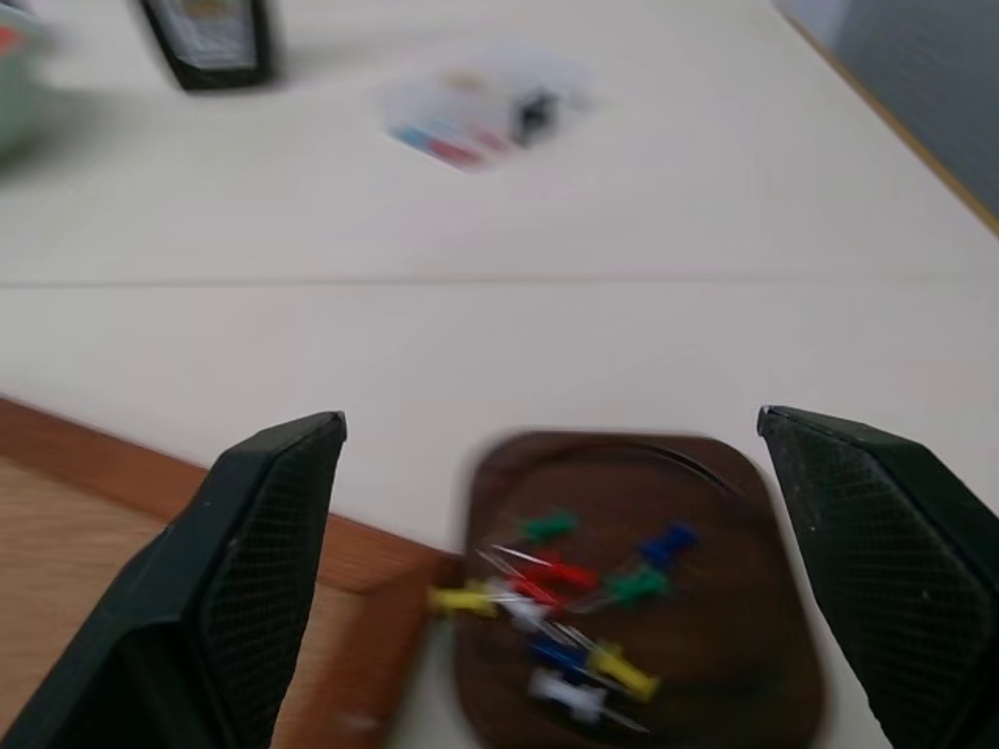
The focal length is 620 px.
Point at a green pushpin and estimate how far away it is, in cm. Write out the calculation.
Position in the image: (542, 529)
Opposite edges: (522, 535), (577, 518)
Size in pixels = sqrt((577 - 522)**2 + (535 - 518)**2) = 58 px
Physical size ~ 1.6 cm
Distance from the camera = focal length * physical size / size in pixels = 620 * 1.6 / 58 = 17.1 cm
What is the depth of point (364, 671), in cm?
14.1
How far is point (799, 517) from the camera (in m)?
0.092
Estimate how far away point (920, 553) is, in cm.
6.5
